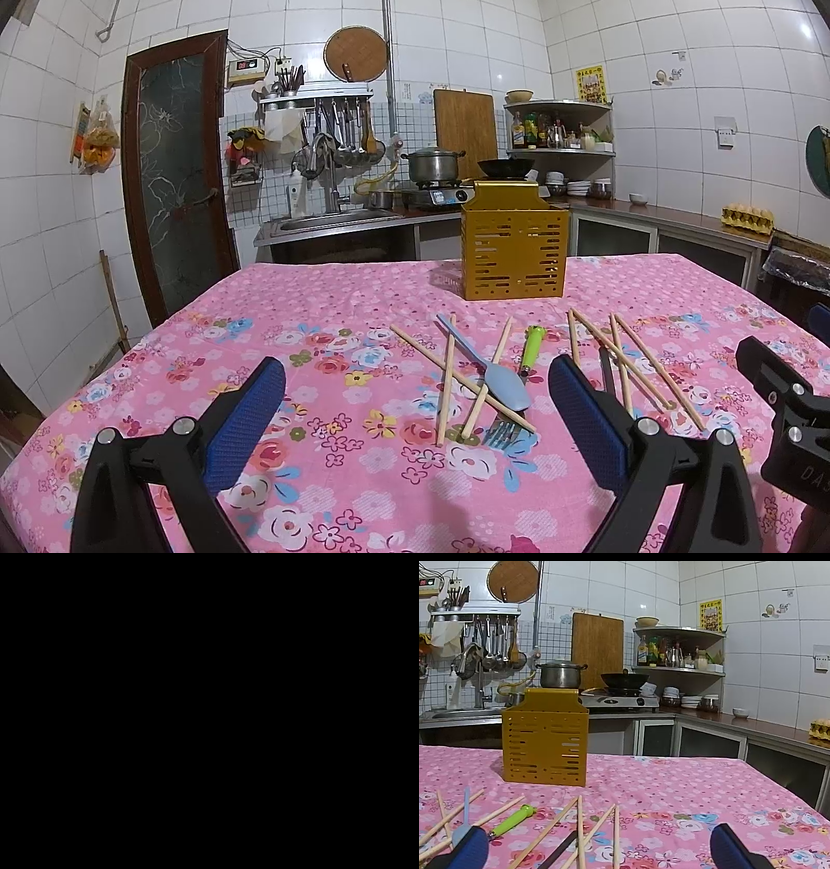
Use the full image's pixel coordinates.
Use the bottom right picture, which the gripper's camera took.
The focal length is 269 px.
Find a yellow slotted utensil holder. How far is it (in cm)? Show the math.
Pixel: (546, 743)
Opposite edges: (502, 734), (587, 738)
Apparent span = √((587 - 502)² + (738 - 734)²) = 85 px
Physical span ≈ 15.2 cm
Distance = focal length · physical span / apparent span = 269 · 15.2 / 85 = 48.1 cm
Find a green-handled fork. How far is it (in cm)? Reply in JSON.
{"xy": [509, 820], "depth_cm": 32.4}
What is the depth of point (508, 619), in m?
1.53
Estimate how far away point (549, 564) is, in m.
1.60
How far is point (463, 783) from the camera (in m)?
0.44
